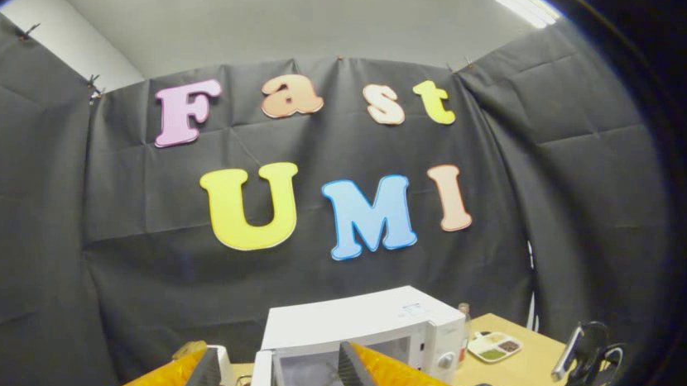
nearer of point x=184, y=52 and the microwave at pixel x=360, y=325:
The microwave at pixel x=360, y=325.
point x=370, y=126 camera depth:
113.4 centimeters.
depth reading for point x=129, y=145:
79.3 centimeters.
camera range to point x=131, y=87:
87.9 centimeters.
